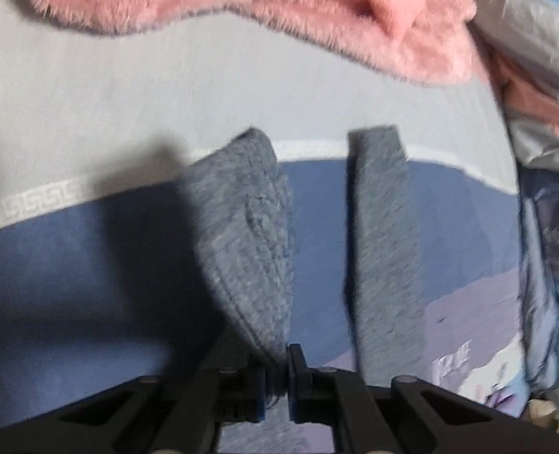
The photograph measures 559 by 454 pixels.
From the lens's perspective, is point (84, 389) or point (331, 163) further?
point (331, 163)

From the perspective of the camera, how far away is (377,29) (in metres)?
0.251

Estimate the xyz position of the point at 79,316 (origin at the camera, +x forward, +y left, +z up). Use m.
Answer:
(0.148, 0.093, -0.040)

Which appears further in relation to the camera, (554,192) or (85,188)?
(554,192)

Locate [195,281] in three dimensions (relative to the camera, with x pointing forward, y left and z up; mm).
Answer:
(187, 44, -28)

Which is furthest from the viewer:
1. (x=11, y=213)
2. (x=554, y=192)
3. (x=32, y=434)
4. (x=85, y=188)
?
(x=554, y=192)

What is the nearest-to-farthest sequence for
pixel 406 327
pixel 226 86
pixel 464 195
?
pixel 226 86, pixel 406 327, pixel 464 195

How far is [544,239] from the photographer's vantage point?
24.16 inches

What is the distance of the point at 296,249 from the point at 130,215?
0.110m

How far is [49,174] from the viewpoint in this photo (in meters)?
0.140

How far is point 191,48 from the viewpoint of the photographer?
0.182m

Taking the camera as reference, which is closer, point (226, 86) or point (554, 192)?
point (226, 86)

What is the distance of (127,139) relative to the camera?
0.536 ft

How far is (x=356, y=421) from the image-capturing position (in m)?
0.070

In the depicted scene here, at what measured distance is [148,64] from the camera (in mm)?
167

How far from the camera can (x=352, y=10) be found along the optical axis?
23.5cm

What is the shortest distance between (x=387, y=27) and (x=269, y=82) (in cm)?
12.2

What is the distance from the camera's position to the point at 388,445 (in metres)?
0.060

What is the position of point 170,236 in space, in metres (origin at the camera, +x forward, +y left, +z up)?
(0.178, 0.055, -0.004)

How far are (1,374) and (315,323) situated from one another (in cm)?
19.7

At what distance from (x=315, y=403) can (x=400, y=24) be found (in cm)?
28.5

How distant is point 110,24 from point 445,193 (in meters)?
0.353

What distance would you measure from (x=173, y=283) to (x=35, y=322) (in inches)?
2.88
